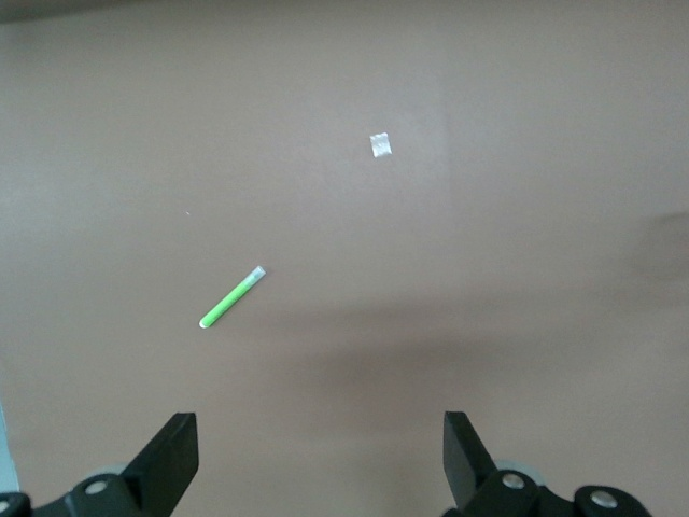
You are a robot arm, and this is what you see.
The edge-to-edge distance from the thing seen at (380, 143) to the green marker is 23.2 centimeters.
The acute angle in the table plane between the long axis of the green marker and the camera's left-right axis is 43 deg.
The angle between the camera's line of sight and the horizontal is 81 deg.
